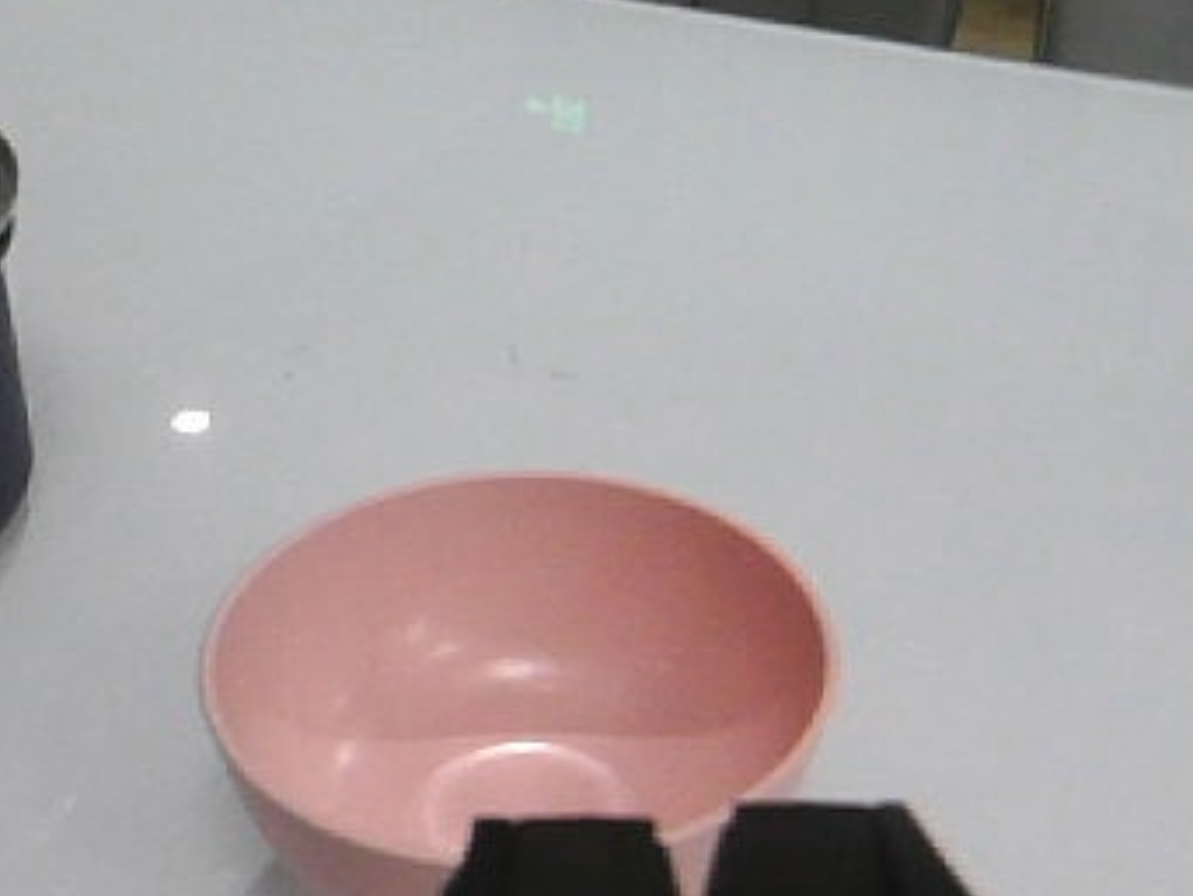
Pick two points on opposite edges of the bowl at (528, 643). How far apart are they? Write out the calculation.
True size: about 12.9 cm
Opposite edges: (220, 742), (831, 652)
Size in pixels = sqrt((831 - 220)^2 + (742 - 652)^2) = 618 px
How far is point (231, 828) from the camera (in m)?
0.40
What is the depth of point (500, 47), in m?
0.86
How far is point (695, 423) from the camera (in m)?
0.56
